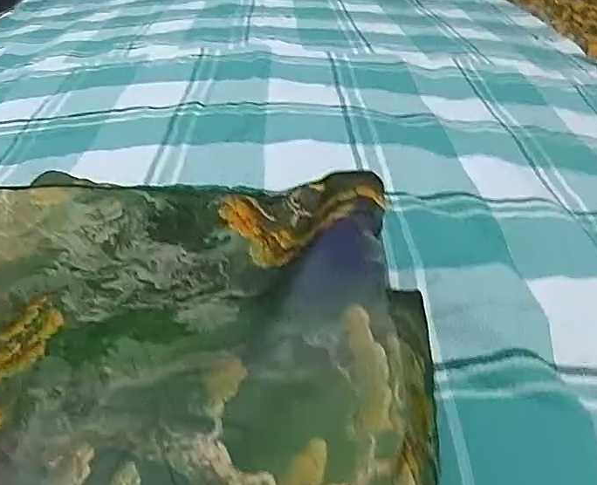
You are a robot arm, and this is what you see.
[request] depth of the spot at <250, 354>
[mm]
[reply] 181 mm
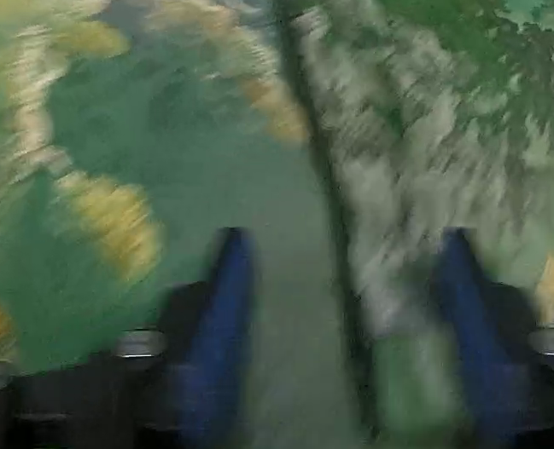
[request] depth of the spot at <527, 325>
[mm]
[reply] 85 mm
